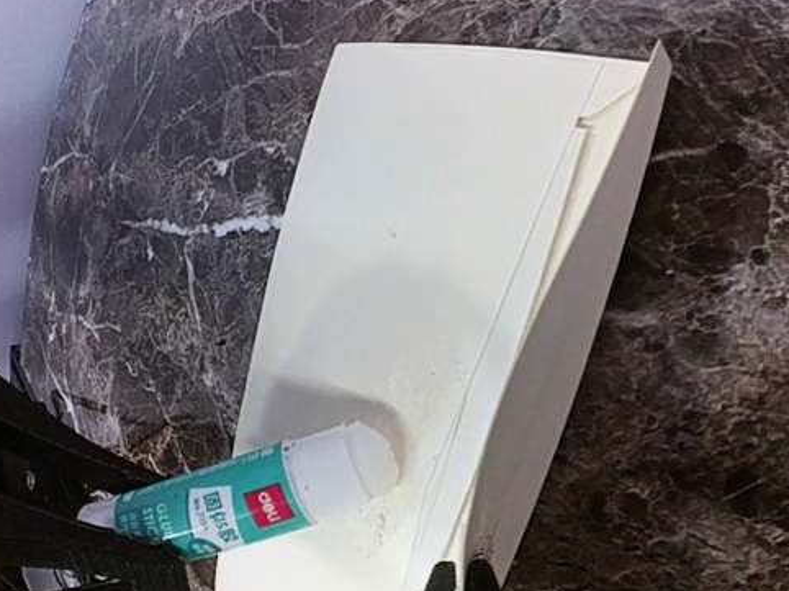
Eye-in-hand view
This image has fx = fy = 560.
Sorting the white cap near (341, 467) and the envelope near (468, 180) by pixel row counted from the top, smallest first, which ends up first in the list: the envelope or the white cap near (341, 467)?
the envelope

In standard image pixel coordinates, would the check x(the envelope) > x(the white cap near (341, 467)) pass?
yes

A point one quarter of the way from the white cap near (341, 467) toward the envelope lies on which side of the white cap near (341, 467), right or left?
right

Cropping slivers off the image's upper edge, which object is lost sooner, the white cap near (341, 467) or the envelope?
the envelope

